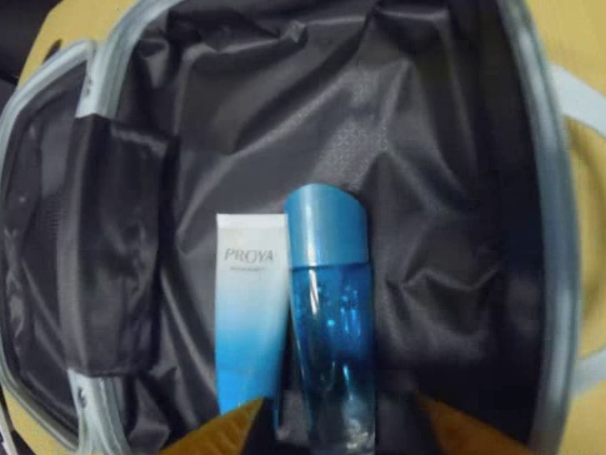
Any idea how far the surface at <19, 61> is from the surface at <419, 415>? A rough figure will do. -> 979 millimetres
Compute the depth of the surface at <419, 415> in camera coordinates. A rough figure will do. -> 118 millimetres
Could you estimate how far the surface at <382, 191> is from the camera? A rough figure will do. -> 212 millimetres
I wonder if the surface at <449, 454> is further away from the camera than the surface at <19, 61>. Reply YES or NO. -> NO
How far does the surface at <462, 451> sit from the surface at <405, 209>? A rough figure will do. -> 141 millimetres
